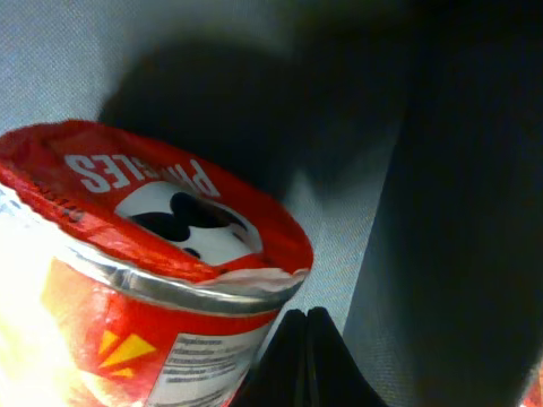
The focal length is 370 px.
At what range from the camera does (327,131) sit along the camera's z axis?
0.120 metres

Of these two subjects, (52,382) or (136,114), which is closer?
(52,382)

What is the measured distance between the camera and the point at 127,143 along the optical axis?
0.325 feet

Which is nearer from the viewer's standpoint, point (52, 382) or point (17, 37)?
point (52, 382)

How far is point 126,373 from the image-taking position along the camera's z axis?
0.073 metres

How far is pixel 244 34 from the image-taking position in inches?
4.31

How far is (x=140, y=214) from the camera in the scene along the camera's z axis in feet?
0.258

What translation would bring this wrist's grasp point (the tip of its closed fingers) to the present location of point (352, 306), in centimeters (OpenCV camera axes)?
(2.4, 0.6, 4.6)

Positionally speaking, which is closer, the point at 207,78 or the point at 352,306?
the point at 207,78

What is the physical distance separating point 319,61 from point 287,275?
0.223 feet

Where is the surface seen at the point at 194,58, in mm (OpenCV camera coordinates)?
(-23, -43, 111)

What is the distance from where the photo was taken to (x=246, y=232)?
9.0 centimetres

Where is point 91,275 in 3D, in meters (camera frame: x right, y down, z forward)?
(-0.031, 0.013, 0.066)

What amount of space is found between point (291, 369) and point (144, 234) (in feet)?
0.121

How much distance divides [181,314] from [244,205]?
0.037 meters

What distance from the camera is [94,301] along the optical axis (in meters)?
0.068

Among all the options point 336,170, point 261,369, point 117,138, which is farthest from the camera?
point 336,170

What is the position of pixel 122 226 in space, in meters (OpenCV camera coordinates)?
(-0.027, 0.004, 0.070)

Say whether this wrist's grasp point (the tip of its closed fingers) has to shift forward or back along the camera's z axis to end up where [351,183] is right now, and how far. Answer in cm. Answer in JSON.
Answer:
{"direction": "forward", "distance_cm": 3.1}

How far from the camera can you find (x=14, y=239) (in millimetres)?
69

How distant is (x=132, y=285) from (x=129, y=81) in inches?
2.80

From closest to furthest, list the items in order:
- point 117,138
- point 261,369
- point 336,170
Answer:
point 261,369, point 117,138, point 336,170

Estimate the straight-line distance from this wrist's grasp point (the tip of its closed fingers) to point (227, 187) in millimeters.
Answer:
44

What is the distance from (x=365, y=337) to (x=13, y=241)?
0.107m

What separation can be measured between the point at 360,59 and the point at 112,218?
86mm

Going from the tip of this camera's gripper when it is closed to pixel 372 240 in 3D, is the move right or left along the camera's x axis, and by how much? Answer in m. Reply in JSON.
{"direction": "right", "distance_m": 0.029}

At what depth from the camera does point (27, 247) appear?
0.225 ft
